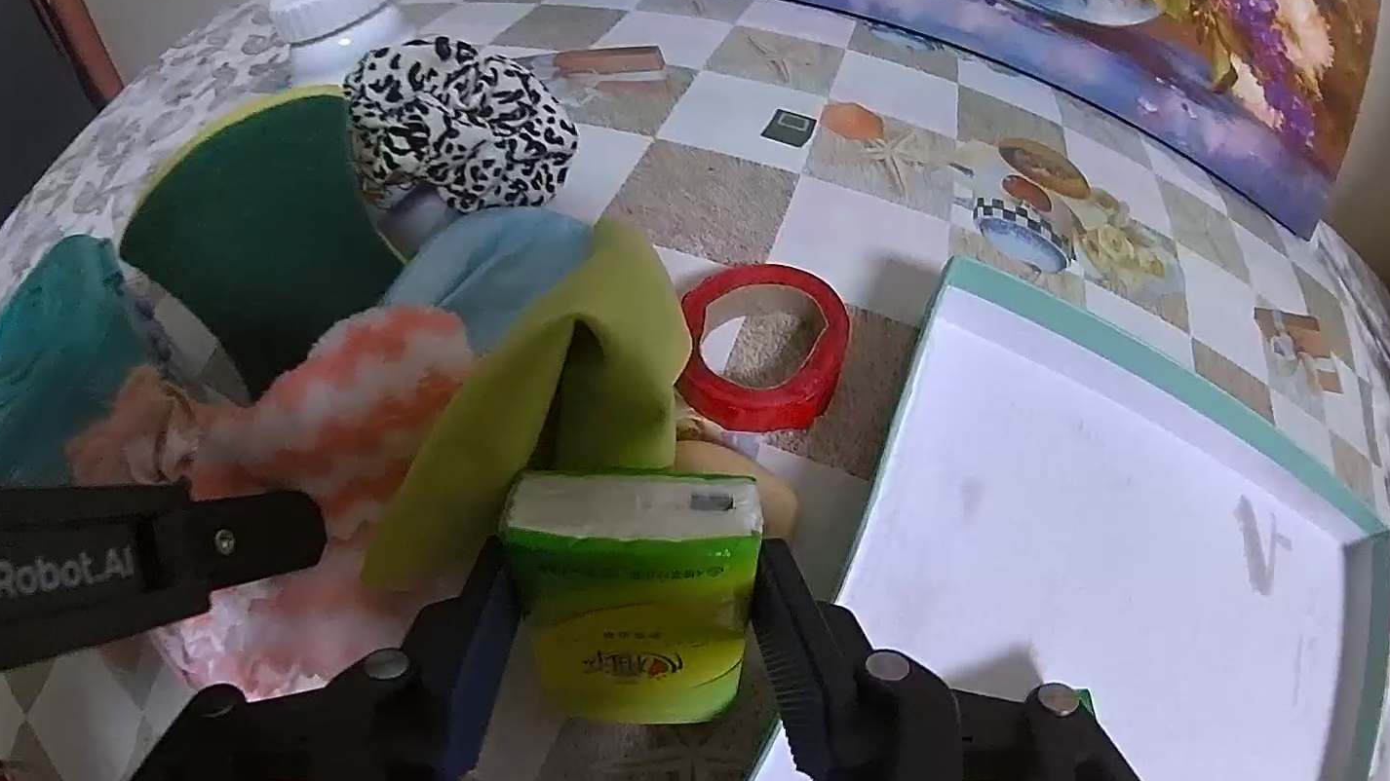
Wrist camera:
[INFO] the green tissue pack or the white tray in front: The green tissue pack.
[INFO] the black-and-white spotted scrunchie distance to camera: 0.17 m.
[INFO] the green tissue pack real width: 0.04 m.
